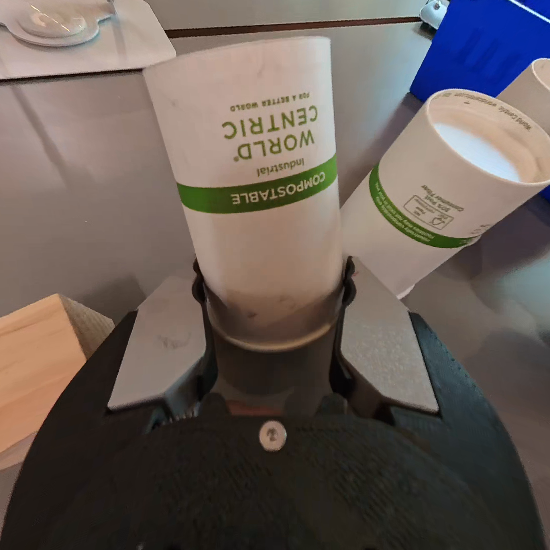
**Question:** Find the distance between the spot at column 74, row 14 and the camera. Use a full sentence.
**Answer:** Judging by eye, the spot at column 74, row 14 is 10.3 in from the camera.

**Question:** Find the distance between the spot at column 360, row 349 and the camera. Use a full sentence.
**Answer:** Judging by eye, the spot at column 360, row 349 is 2.9 in from the camera.

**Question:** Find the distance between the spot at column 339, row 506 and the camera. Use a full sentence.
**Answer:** Judging by eye, the spot at column 339, row 506 is 1.6 in from the camera.

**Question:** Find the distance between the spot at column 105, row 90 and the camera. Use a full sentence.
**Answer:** Judging by eye, the spot at column 105, row 90 is 9.3 in from the camera.

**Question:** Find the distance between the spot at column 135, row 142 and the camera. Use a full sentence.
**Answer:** Judging by eye, the spot at column 135, row 142 is 8.4 in from the camera.

